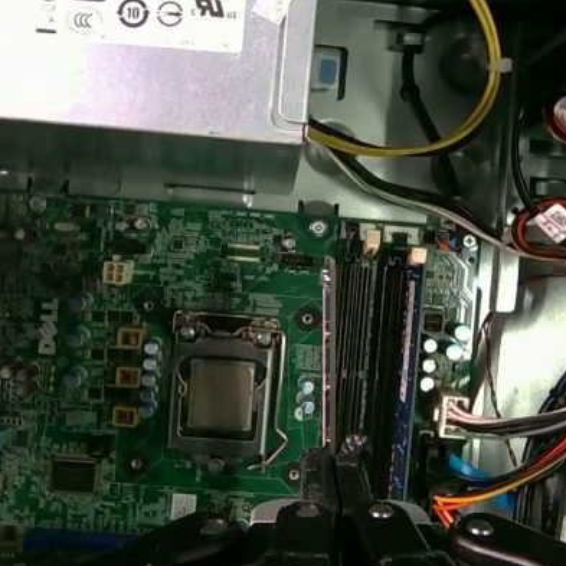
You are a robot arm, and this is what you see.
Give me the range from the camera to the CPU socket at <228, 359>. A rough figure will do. 0.27 meters
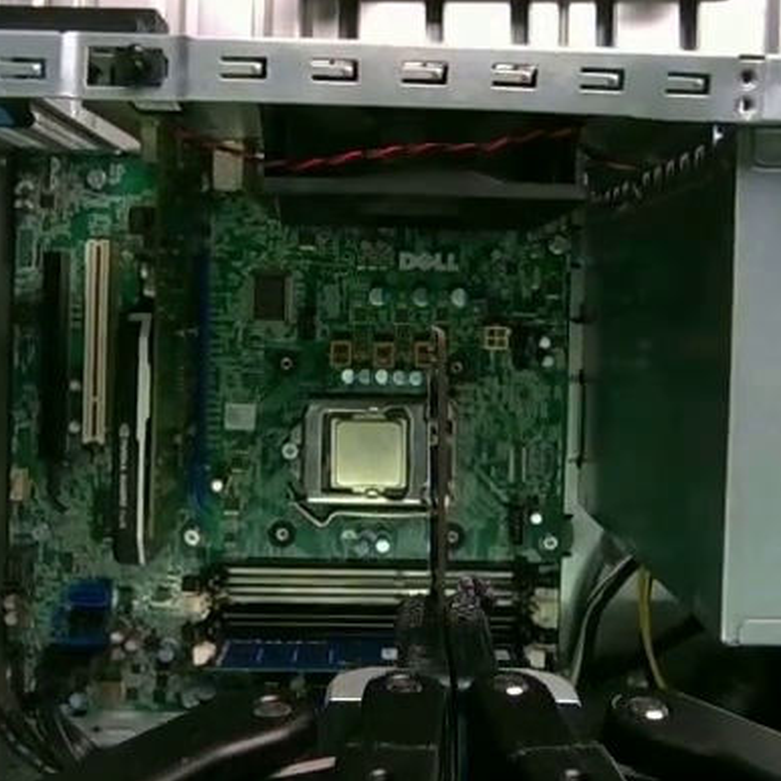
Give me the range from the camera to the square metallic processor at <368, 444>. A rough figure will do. 0.35 meters
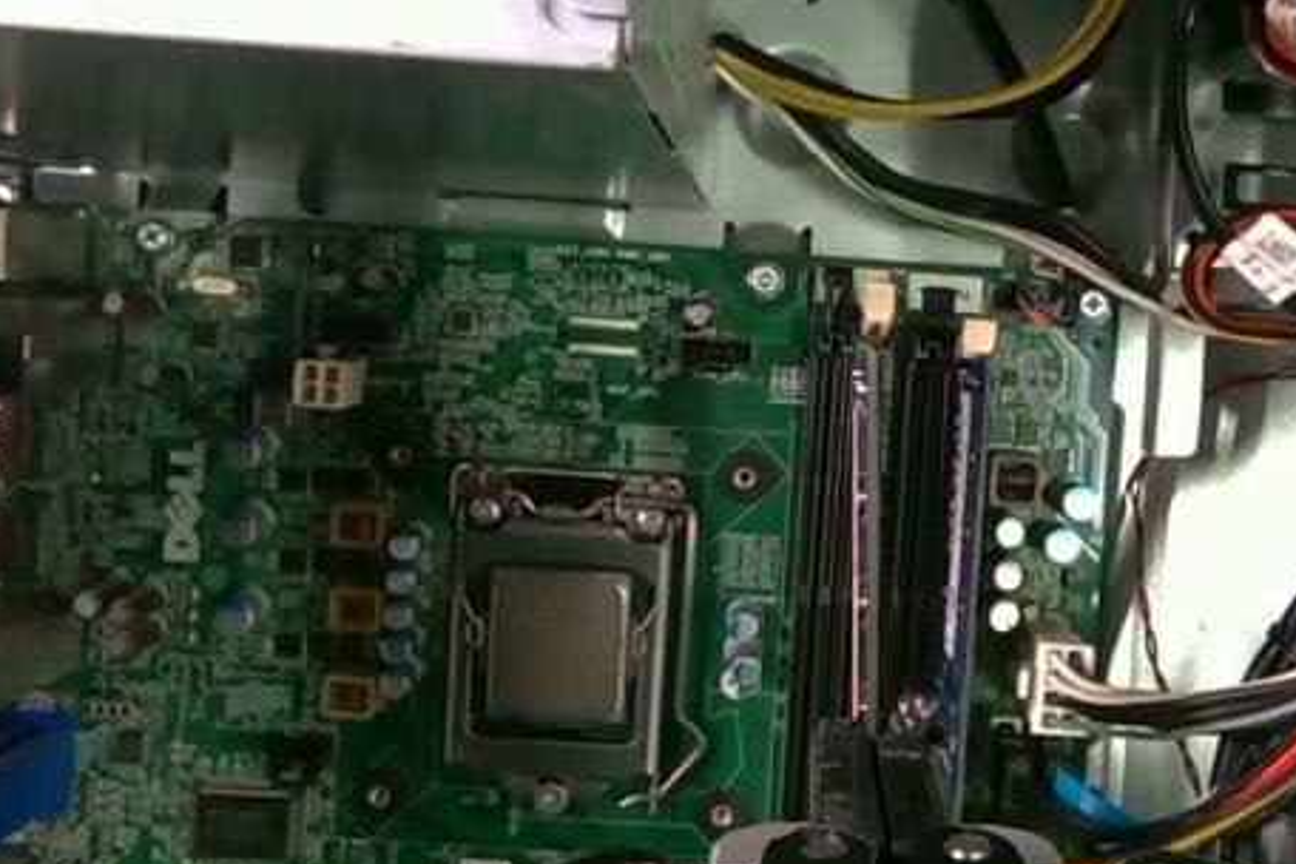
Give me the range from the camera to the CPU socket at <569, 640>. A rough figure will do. 0.24 meters
